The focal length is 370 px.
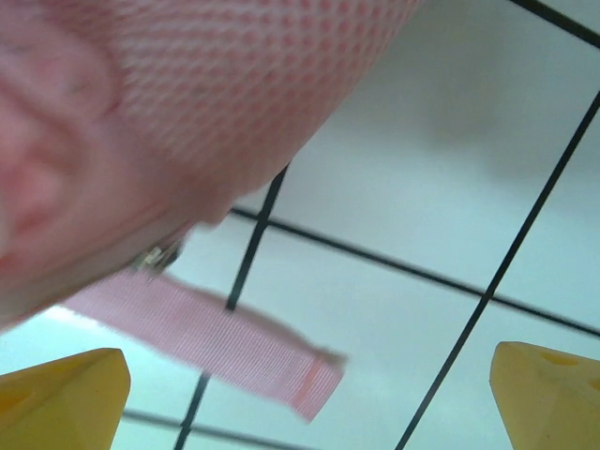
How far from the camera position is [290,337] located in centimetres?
15.1

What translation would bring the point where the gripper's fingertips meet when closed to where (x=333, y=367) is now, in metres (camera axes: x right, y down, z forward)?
(0.012, 0.025, 0.064)

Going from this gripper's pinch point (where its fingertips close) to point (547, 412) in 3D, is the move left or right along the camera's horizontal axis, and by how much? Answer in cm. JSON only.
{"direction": "right", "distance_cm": 4.7}

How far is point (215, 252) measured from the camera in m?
0.137

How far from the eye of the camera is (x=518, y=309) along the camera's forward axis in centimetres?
16.0

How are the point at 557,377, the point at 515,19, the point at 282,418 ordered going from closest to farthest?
the point at 557,377
the point at 515,19
the point at 282,418

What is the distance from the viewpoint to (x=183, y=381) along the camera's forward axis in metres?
0.153

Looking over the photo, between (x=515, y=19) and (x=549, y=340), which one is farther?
(x=549, y=340)

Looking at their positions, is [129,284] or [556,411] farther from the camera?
[129,284]

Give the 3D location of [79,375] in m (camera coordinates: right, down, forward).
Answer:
(-0.045, 0.030, 0.075)

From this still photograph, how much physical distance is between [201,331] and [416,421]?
110 millimetres

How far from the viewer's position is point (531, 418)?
78 millimetres

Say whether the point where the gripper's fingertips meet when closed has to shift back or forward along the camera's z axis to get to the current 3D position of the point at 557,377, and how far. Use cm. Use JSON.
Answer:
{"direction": "back", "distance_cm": 2.3}

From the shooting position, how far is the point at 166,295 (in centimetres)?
13.8

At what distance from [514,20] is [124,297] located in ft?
0.549

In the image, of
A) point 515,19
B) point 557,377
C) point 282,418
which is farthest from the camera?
point 282,418

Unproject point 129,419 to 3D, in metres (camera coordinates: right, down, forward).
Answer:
(-0.072, 0.081, 0.156)

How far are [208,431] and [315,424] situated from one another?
48 mm

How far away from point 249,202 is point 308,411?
0.319 feet

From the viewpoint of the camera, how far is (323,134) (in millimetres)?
128

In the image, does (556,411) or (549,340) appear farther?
(549,340)

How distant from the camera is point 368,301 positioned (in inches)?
5.90

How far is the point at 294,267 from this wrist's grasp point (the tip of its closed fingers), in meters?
0.053

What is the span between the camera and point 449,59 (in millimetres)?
125

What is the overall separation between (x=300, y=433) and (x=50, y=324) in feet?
0.375

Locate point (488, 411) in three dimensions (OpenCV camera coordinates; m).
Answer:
(0.091, 0.087, 0.175)

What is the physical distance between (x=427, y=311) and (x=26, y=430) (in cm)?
13.6
